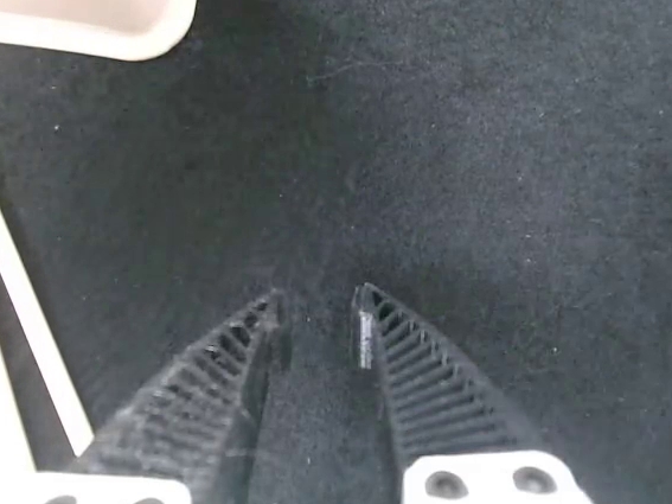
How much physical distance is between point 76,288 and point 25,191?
0.033 m

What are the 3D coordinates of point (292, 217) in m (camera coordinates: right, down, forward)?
(-0.013, -0.010, 0.159)

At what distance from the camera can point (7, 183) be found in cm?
15.9

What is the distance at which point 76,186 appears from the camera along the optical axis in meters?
0.159

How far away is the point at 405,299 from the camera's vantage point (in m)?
0.157

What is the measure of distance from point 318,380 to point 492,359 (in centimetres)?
5.0

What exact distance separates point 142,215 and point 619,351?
0.144 m

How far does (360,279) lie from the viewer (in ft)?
0.516

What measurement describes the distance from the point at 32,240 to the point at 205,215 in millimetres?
51

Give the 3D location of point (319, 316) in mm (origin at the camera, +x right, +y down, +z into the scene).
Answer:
(-5, 19, 156)

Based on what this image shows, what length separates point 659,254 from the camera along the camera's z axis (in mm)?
160

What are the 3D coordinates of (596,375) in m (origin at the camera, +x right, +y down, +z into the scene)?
(0.074, 0.035, 0.155)

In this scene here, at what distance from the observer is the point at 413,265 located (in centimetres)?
15.8

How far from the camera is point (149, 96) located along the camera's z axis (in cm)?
16.3

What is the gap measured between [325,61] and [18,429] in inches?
5.38

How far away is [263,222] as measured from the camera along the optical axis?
159 mm

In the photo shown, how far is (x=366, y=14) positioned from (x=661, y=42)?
0.306 feet

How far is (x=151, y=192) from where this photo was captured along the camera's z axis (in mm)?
160
